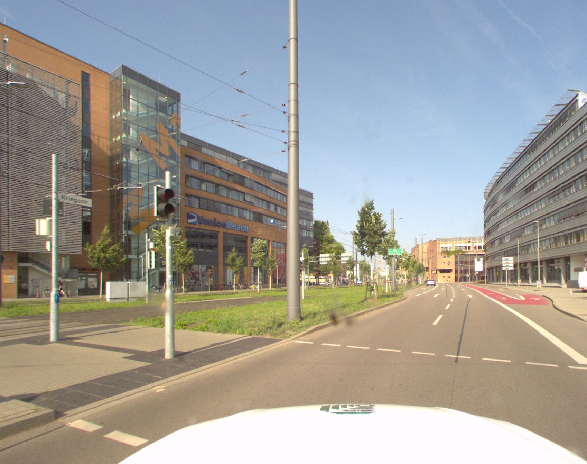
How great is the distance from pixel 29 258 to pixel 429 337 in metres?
44.1

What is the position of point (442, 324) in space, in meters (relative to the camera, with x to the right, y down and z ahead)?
(4.81, 2.91, 9.91)

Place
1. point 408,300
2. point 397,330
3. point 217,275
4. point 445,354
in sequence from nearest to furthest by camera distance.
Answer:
1. point 445,354
2. point 397,330
3. point 408,300
4. point 217,275

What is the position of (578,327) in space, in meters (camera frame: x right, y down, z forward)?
(8.77, 2.84, 8.84)

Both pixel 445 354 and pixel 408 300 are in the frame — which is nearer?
pixel 445 354

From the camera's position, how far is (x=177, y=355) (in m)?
6.53

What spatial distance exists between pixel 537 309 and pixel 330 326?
37.8ft

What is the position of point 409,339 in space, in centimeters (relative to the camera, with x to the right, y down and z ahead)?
(288, 260, 766)

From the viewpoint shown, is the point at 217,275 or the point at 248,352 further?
the point at 217,275

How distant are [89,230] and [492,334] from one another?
56.5 metres

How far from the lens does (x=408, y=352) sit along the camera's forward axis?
643cm

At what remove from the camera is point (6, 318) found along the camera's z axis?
15.8m

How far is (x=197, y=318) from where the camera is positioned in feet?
41.8

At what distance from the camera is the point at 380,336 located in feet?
26.9

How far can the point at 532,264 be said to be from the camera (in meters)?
52.8

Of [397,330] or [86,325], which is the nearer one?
[397,330]

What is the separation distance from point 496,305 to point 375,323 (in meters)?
10.7

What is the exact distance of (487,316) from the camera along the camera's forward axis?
1193cm

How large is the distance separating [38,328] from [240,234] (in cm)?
5607

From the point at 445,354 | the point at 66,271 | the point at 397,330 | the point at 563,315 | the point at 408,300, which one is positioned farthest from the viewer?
the point at 66,271

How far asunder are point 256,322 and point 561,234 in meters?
49.2

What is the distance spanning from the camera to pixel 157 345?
7.59 m

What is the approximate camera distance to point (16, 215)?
38271 millimetres
